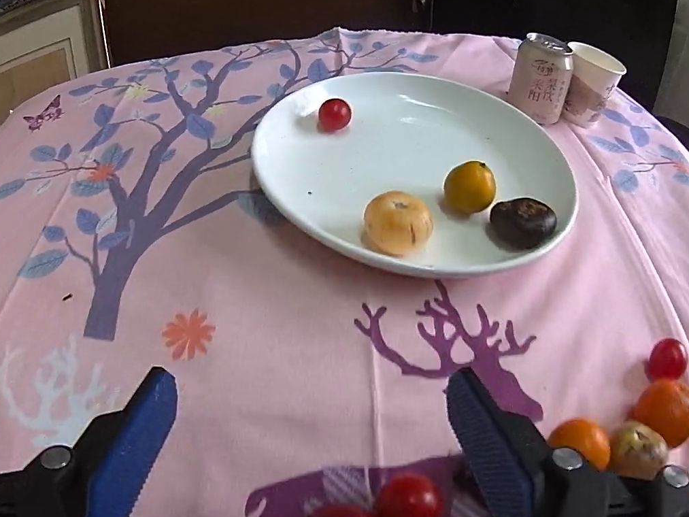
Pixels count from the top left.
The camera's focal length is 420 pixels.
How far does the camera sit from the white plate seen at <413, 129>, in cm? Just the number.
36.5
Which lies at a shorter distance from the camera: the pale fruit seen at <398, 224> or the red tomato seen at <409, 503>?
red tomato
Quick check: the pale fruit seen at <398, 224> wider than 2.3 cm?
yep
